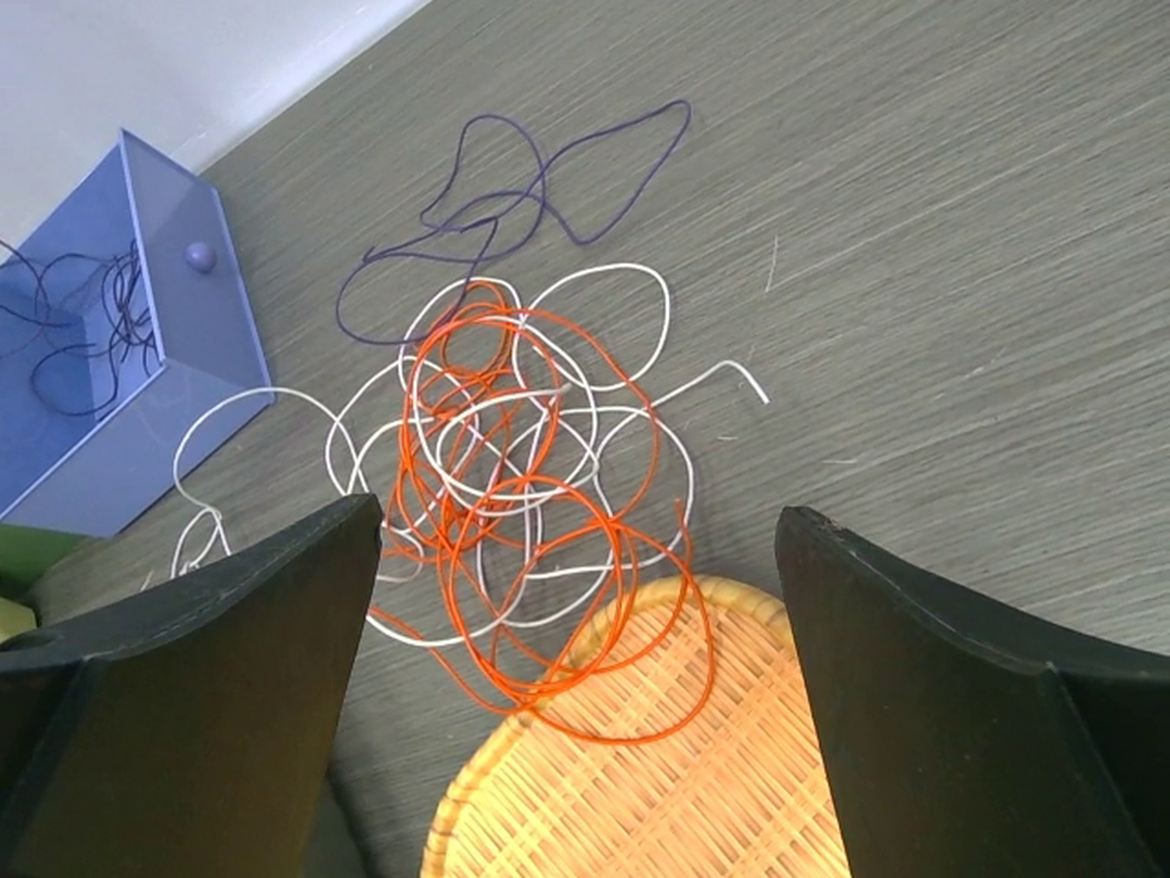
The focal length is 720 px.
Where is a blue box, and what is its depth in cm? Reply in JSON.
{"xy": [79, 474], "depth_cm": 42.3}
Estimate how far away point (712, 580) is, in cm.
26.4
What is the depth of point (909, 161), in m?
0.30
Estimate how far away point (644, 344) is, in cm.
33.4
